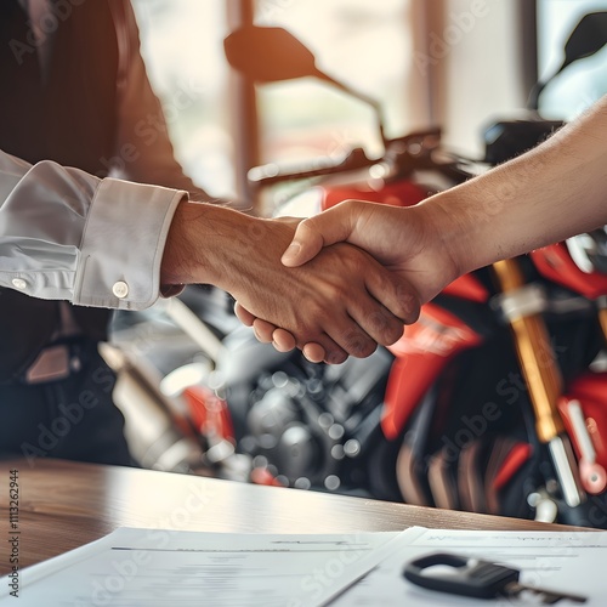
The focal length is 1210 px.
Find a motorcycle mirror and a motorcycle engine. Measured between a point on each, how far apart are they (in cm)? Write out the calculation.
Motorcycle mirror: pixel (281, 61), depth ≈ 221.9 cm
Motorcycle engine: pixel (305, 414), depth ≈ 213.2 cm
Gap across the image ≈ 64.1 cm
Depth gap = 221.9 - 213.2 = 8.7 cm
Distance = √(gap across the image² + depth gap²) = √(64.1² + 8.7²) = 64.7 cm
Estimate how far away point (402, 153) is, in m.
2.02
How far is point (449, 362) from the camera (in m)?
1.94
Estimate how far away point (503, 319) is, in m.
1.89
